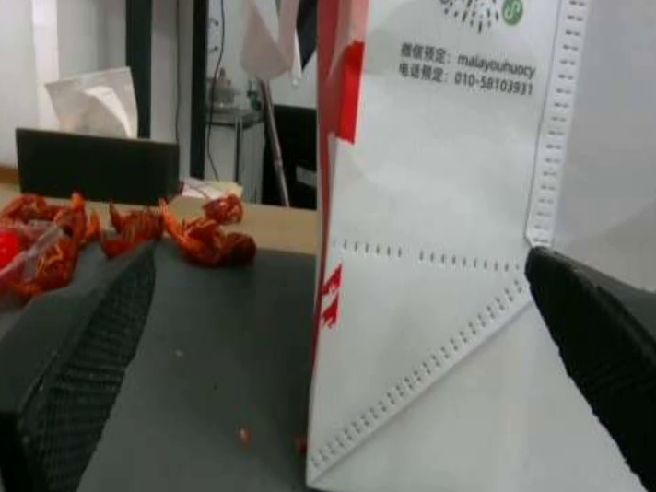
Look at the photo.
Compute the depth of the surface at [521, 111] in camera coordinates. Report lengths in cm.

18.0 centimeters

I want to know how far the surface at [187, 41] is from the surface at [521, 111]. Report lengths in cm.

115.7 centimeters

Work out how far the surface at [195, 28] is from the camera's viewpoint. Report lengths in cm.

123.5 centimeters

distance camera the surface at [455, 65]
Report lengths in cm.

18.0 centimeters

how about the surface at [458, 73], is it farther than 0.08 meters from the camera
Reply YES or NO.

YES

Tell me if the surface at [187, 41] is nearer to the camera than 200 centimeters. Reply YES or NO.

YES

